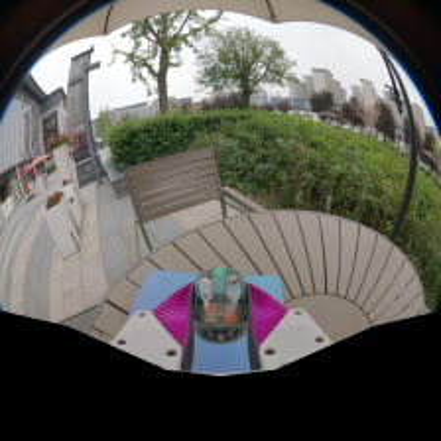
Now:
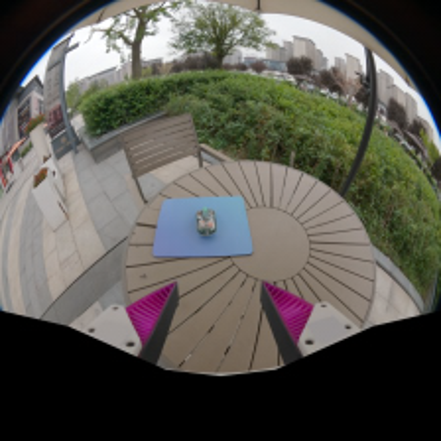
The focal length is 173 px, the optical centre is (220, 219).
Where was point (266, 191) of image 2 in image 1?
[317, 263]
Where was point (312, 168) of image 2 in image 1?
[351, 212]
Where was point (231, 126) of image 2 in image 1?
[261, 168]
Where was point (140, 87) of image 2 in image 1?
[166, 123]
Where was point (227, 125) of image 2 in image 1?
[256, 166]
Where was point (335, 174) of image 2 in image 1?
[375, 216]
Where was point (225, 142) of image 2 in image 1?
[255, 187]
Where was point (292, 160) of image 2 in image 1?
[329, 205]
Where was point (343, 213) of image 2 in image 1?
[407, 279]
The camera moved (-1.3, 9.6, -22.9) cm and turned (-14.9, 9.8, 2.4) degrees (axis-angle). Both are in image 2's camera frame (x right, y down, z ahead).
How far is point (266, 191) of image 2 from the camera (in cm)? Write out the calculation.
In image 1: (317, 263)
Lens distortion: too large to triangulate
Estimated depth ~ 58.9 cm
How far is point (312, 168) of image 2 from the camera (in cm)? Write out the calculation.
In image 1: (351, 212)
Lens distortion: too large to triangulate
Estimated depth ~ 154.5 cm
